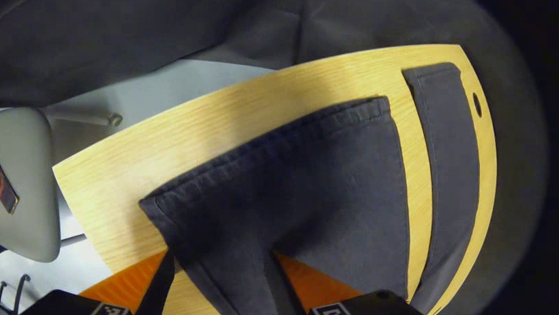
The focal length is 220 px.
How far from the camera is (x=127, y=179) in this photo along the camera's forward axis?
9.8cm

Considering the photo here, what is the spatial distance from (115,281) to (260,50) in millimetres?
923

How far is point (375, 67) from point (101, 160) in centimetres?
20.5

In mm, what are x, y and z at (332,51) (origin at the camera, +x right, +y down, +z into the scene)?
(209, -407, 667)

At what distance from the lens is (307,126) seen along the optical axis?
125mm

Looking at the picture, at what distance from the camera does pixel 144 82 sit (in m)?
0.778

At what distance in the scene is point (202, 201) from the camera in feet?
0.360

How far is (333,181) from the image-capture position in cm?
13.5

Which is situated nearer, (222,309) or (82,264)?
(222,309)

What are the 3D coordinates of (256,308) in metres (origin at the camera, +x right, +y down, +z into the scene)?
(-0.007, 0.129, 0.130)

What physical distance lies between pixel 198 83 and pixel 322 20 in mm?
604

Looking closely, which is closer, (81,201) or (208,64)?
(81,201)

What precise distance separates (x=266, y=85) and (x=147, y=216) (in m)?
0.110

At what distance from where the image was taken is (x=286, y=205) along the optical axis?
4.98 inches

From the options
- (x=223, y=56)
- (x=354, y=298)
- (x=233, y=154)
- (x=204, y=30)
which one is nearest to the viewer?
(x=354, y=298)

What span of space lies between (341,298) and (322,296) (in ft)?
0.033

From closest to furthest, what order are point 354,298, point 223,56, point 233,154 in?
point 354,298, point 233,154, point 223,56

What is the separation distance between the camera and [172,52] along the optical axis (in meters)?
0.606

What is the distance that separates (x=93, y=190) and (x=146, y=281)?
6.7 cm

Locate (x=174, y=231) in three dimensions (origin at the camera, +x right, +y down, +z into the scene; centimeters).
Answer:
(-5.7, 4.8, 10.6)

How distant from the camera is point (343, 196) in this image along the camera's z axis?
0.139 meters

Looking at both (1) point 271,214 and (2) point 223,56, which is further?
(2) point 223,56

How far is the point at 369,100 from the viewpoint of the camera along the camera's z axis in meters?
0.141
